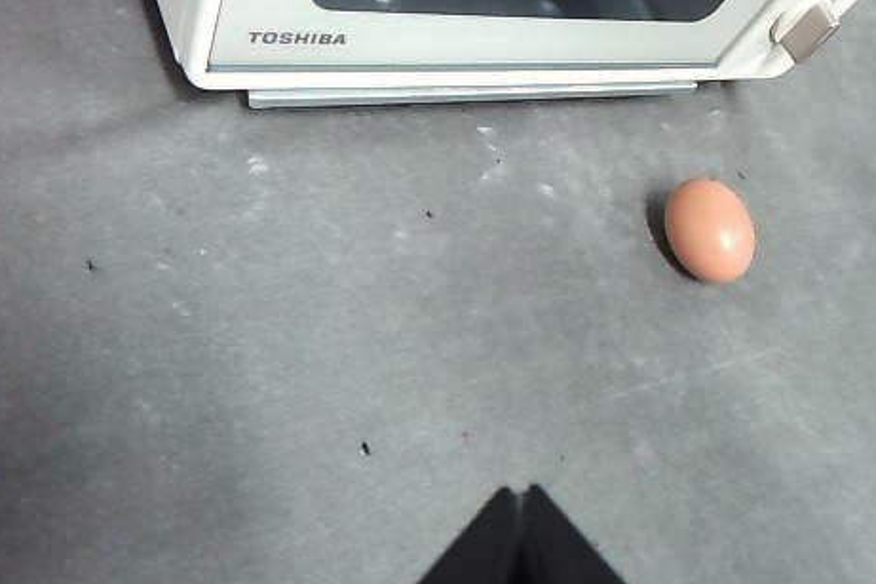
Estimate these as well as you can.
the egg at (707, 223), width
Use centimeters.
About 4.6 centimetres
